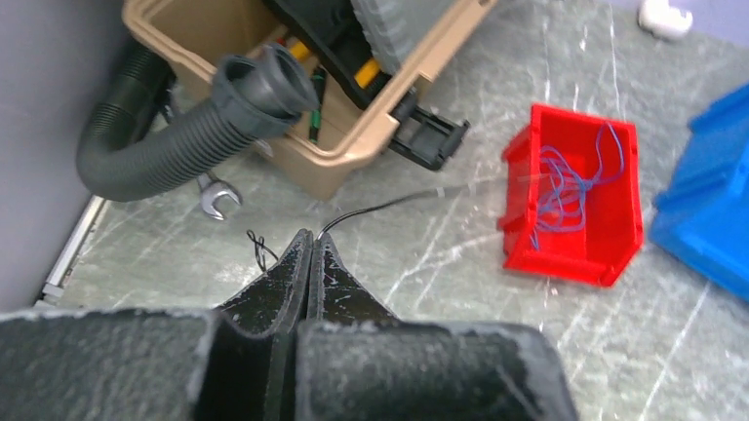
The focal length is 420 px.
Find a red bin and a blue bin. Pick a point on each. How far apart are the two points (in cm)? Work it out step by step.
Red bin: at (537, 255), depth: about 44.1 cm
Blue bin: at (701, 220), depth: about 43.3 cm
Offset in the image plane: about 17.2 cm
Depth offset = 44.1 - 43.3 = 0.8 cm
Total distance = sqrt(offset in the image plane^2 + depth offset^2) = sqrt(17.2^2 + 0.8^2) = 17.2 cm
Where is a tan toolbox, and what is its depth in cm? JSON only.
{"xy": [196, 14], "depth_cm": 40.6}
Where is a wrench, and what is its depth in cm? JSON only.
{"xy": [216, 189], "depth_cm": 48.2}
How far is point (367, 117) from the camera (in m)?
0.334
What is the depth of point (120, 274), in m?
0.452
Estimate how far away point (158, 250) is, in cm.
46.2
